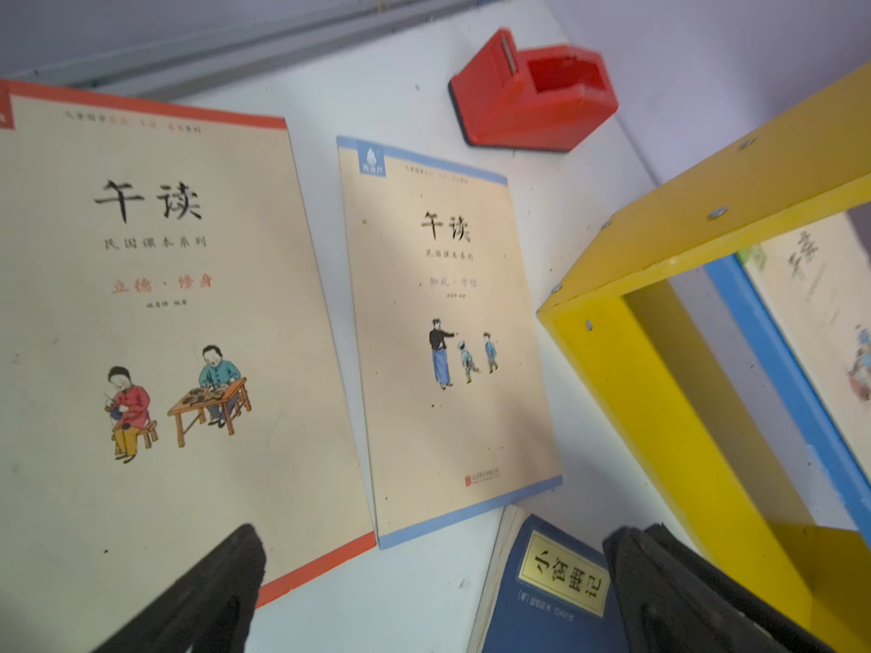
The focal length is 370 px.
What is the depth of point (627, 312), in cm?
39.0
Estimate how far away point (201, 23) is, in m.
0.237
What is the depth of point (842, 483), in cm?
24.4
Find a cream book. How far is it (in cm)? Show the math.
Pixel: (457, 409)
Opposite edges: (432, 157), (471, 516)
Apparent span = sqrt((471 - 432)^2 + (516 - 157)^2) = 361 px
Actual span ≈ 26.6 cm
Depth = focal length * actual span / apparent span = 370 * 26.6 / 361 = 27.3 cm
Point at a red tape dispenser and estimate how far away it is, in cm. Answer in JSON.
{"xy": [529, 98], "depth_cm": 30.4}
